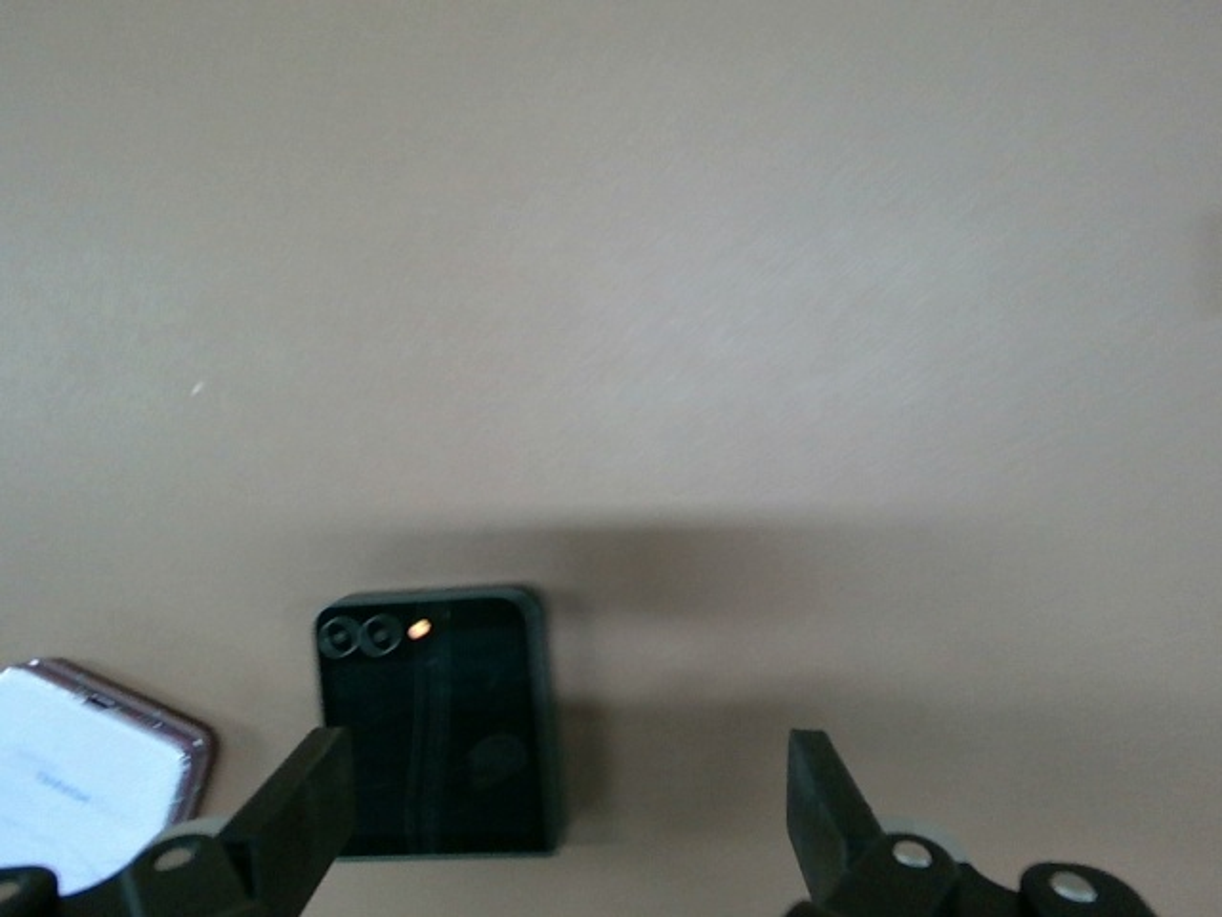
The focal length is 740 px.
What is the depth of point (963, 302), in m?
0.216
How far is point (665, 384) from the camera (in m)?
0.227
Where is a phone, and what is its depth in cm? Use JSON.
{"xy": [434, 677], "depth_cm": 21.8}
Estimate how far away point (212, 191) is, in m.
0.240
